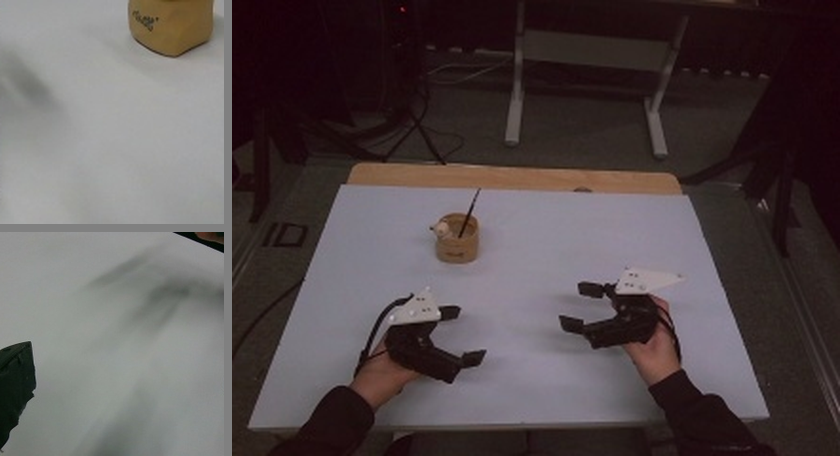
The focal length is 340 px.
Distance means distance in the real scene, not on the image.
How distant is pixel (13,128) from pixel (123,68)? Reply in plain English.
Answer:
Close to 4.7 in.
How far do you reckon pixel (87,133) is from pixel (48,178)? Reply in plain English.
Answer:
My estimate is 2.0 in.
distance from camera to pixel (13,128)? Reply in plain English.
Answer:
Pixel (13,128) sits about 11.2 in away.
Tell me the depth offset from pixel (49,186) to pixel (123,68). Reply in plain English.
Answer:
3.8 in, approximately.
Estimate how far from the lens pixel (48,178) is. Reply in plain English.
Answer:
Approximately 9.4 in.
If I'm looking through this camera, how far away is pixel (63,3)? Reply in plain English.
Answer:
Its depth is about 18.3 in.
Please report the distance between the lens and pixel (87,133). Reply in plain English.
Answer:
10.6 in or so.
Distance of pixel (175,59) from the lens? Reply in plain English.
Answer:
Roughly 13.1 in.
